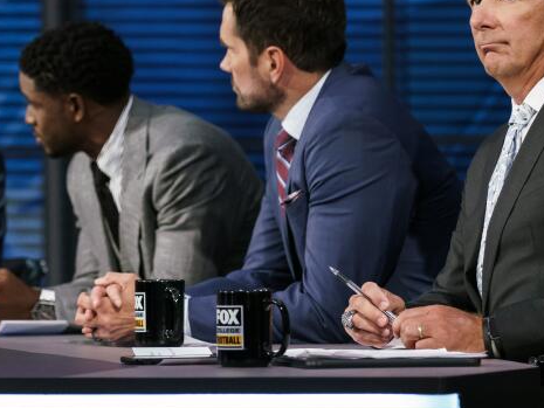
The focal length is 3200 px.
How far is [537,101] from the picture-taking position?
220 inches

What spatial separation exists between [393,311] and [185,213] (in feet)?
7.24

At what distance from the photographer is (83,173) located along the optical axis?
8.40m

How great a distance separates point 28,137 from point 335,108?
420cm

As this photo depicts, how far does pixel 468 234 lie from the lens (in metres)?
5.80

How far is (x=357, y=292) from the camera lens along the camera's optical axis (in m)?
5.27

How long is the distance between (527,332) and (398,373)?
93 centimetres

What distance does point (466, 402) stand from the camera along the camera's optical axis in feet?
13.0

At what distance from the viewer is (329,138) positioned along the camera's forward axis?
6.16m

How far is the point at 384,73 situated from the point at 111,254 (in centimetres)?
204

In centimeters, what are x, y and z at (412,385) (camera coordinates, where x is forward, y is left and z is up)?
(384, -17, -22)

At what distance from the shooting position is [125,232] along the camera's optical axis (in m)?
7.76

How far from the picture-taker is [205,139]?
25.0 feet

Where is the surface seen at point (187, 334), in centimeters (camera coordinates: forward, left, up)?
(641, 17, -26)

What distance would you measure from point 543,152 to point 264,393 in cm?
150

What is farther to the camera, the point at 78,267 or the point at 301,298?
the point at 78,267

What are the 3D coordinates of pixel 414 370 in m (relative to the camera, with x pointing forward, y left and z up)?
(4.12, -0.18, -0.21)

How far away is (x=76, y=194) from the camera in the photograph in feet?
27.7

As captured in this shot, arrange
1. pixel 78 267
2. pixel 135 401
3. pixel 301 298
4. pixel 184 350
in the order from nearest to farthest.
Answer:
pixel 135 401 < pixel 184 350 < pixel 301 298 < pixel 78 267

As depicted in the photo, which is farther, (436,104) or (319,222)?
(436,104)

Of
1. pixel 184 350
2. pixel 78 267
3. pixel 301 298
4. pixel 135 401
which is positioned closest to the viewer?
pixel 135 401

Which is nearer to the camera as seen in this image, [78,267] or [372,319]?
[372,319]

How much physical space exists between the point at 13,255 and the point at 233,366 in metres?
6.12
